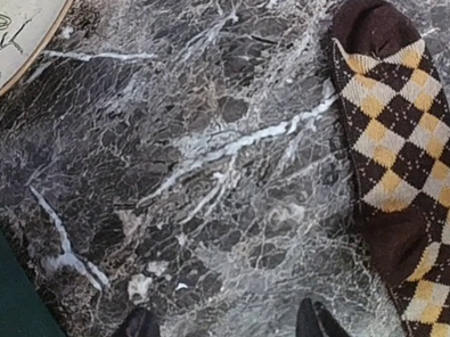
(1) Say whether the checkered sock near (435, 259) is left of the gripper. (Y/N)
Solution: N.
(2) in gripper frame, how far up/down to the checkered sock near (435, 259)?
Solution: Down 6.6 cm.
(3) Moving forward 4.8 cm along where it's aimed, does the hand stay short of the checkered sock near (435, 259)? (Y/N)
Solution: Y.
